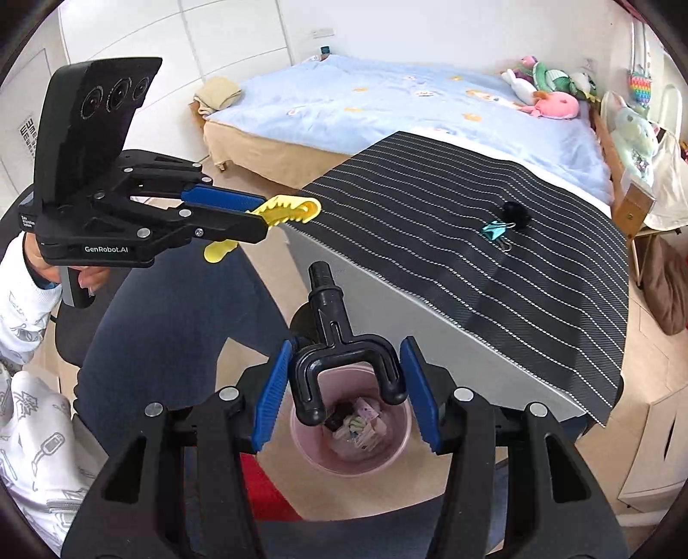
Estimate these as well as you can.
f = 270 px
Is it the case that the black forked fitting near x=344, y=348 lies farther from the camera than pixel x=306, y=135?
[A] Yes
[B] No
[B] No
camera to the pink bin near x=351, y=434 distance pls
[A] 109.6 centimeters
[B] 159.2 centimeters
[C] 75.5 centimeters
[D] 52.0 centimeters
[D] 52.0 centimeters
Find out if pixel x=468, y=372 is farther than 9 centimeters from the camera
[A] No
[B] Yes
[B] Yes
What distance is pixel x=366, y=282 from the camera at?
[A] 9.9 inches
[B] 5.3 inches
[A] 9.9 inches
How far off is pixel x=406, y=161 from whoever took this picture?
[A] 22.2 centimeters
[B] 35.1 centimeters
[B] 35.1 centimeters
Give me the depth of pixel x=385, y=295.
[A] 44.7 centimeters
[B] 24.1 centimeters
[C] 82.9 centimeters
[B] 24.1 centimeters
